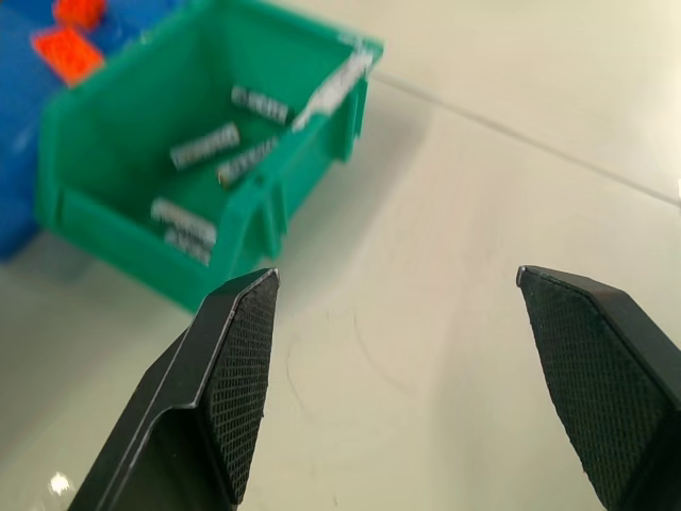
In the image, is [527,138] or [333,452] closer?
[333,452]

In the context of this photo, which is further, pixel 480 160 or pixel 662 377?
pixel 480 160

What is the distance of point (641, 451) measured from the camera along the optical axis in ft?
0.198

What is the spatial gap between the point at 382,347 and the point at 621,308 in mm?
166

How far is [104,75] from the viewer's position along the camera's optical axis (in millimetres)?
216

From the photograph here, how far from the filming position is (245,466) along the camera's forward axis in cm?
7.3

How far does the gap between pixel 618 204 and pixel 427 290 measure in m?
0.166

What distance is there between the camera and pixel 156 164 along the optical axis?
0.268m

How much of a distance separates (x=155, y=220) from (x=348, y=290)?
0.124 metres

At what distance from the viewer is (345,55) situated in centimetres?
25.2

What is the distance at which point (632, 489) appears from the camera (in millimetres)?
62

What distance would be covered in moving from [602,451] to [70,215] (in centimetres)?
23.1

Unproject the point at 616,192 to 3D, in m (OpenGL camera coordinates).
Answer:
(0.206, 0.046, -0.304)

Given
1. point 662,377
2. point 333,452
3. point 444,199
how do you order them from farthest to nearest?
point 444,199
point 333,452
point 662,377

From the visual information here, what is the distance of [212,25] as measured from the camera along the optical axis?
0.863ft

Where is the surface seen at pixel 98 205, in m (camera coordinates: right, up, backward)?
(-0.114, 0.024, -0.201)

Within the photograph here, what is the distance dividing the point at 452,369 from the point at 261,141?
0.194 m

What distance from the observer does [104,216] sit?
0.654 feet

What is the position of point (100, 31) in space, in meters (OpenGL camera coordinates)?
(-0.180, 0.172, -0.319)

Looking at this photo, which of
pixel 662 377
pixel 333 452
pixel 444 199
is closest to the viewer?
pixel 662 377

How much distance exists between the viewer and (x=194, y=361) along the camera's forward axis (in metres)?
0.064

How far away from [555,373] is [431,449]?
0.137m
